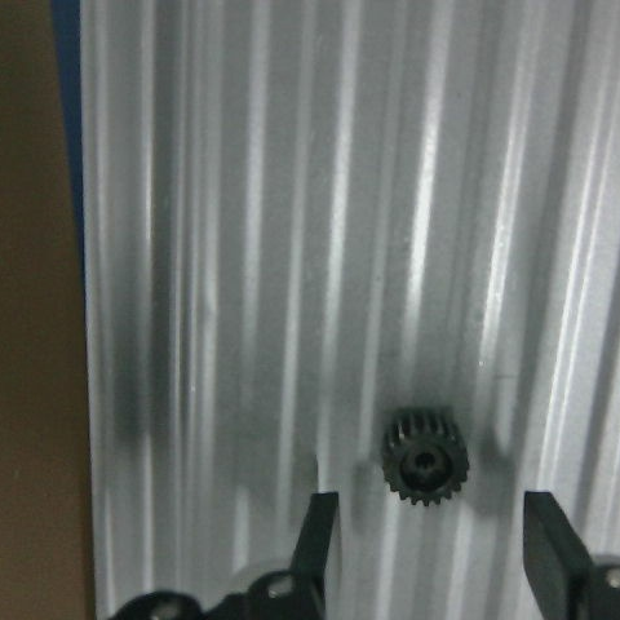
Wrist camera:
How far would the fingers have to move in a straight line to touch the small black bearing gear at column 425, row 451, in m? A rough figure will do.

0.03 metres

